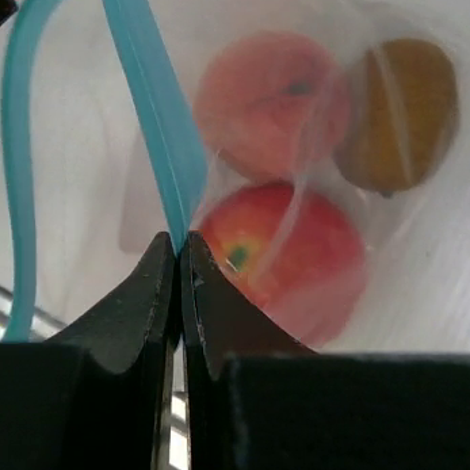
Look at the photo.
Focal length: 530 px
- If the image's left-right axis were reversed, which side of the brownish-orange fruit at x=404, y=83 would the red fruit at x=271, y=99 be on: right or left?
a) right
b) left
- a) right
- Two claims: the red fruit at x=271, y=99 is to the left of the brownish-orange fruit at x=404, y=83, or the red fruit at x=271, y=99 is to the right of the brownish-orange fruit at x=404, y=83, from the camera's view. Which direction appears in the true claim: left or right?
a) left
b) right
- a) left
